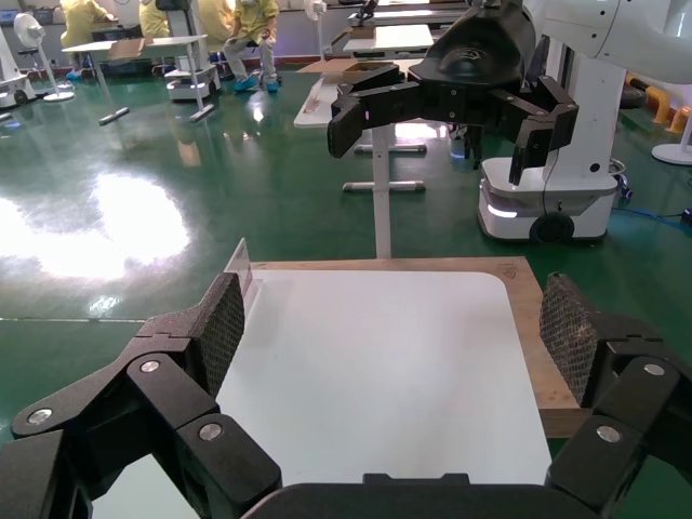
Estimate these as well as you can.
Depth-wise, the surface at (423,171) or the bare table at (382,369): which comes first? The bare table at (382,369).
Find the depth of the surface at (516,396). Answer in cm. 70.8 cm.
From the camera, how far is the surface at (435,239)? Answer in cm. 265.3 cm.
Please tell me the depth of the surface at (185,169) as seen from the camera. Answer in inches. 148.4 in.
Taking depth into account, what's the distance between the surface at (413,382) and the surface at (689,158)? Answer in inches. 145.0 in.
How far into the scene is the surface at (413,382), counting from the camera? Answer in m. 0.737 m.
